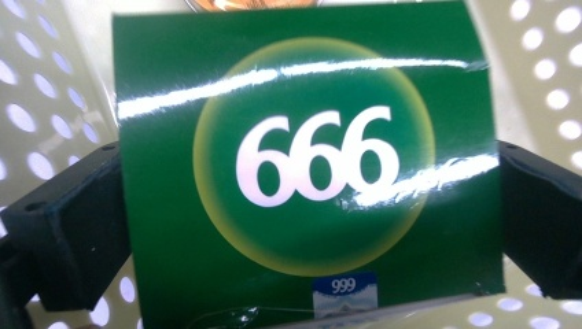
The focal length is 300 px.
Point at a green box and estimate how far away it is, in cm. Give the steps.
Location: (306, 114)
Endpoints: (124, 174), (495, 157)
Apparent size = √((495 − 124)² + (174 − 157)²) = 371 px
Actual size ≈ 8.2 cm
Depth = focal length × actual size / apparent size = 300 × 8.2 / 371 = 6.6 cm
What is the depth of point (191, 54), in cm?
6.2
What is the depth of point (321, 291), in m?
0.064
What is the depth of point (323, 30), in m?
0.064
